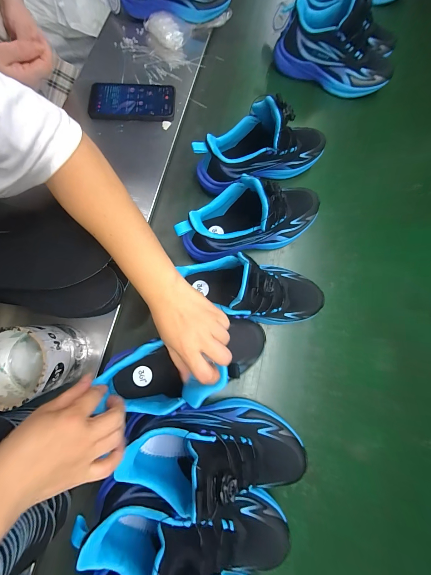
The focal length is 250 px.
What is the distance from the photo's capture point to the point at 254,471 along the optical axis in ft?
1.137

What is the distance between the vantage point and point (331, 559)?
16.55 inches

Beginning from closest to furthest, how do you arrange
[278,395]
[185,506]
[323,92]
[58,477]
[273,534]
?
[58,477]
[185,506]
[273,534]
[278,395]
[323,92]

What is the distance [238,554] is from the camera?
1.115 ft

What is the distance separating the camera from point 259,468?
1.153 feet

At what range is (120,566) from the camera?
0.304 meters

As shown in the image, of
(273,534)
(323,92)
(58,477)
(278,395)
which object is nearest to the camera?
(58,477)

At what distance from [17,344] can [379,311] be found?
1.830 ft

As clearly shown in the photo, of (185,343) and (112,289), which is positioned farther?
(112,289)

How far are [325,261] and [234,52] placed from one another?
50.2 cm

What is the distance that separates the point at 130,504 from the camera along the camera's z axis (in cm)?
31.2

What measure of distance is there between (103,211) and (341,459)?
18.69 inches

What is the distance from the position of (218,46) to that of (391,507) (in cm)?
88.0

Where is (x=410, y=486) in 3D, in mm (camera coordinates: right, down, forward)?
(271, 275, 439)

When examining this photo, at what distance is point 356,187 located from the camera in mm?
498

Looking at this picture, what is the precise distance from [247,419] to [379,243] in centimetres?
38.6

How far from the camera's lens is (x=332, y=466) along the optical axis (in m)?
0.428

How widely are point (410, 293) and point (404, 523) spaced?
33.8cm

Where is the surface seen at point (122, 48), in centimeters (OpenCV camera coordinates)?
(-20.2, -52.2, 45.6)

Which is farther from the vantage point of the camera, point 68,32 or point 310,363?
point 68,32

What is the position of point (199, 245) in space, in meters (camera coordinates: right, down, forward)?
(-0.029, -0.073, 0.395)

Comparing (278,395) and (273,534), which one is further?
(278,395)

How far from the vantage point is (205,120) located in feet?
1.579
